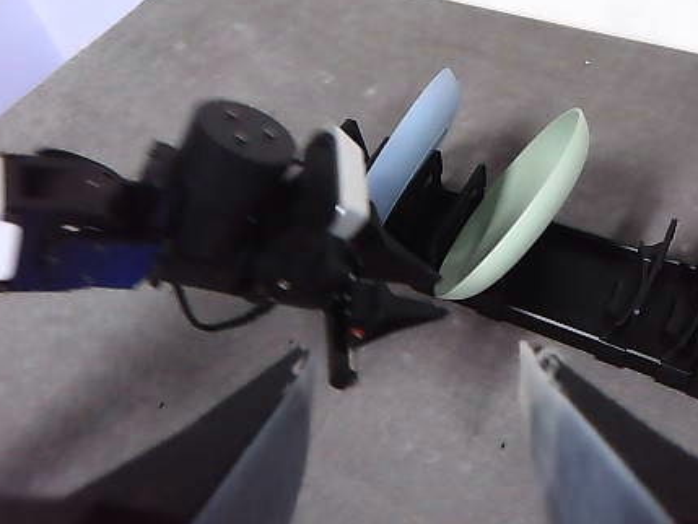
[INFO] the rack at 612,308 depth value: 0.619 m
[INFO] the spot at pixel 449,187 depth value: 0.755 m
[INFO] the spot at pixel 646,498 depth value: 0.081 m
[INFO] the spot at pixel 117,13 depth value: 1.406 m
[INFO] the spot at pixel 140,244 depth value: 0.420 m
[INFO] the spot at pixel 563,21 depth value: 0.883 m
